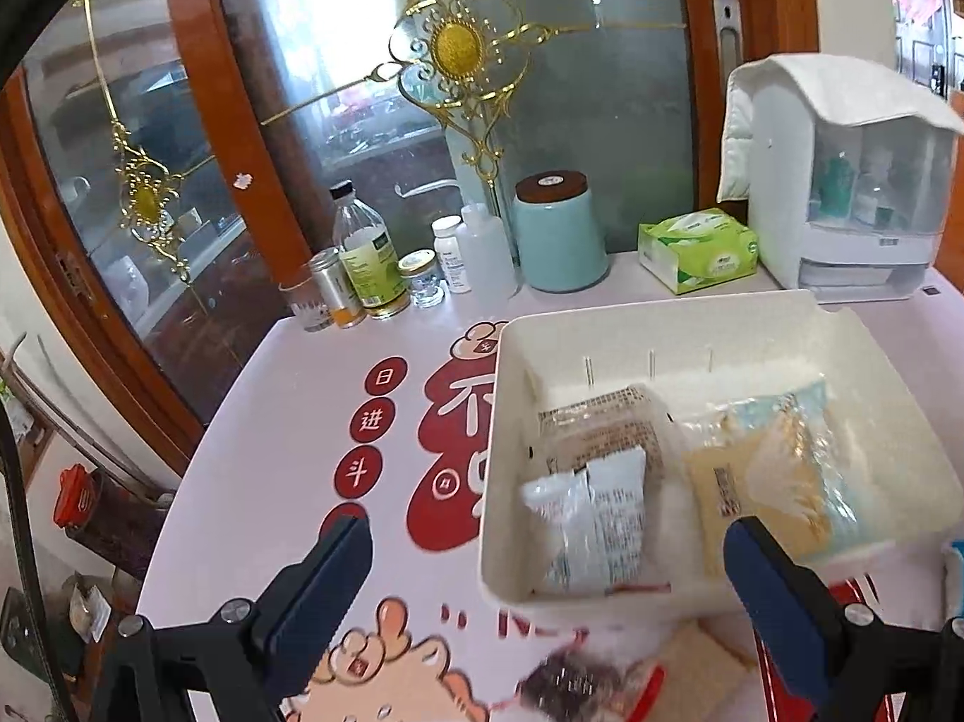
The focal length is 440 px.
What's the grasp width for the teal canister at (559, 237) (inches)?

3.8 inches

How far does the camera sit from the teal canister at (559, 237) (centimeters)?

46.7 centimeters

